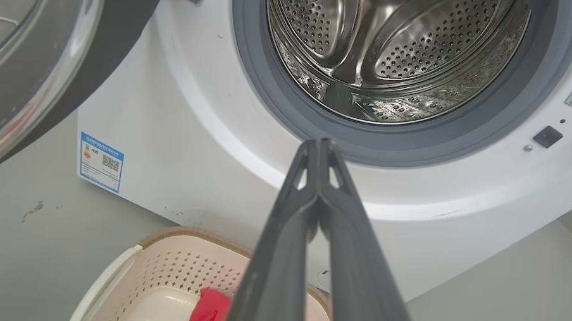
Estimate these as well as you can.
### Camera distance of the spot at pixel (540, 177), in cm?
33.7

### What's the camera depth reading for the spot at pixel (537, 110), in cm?
30.3

### How far is it from the spot at pixel (445, 260) over to the spot at pixel (540, 177), in cm?
19.1

### How far would I have to move to get from the spot at pixel (14, 257) to the spot at pixel (537, 110) in a straight line, in cm?
70.8

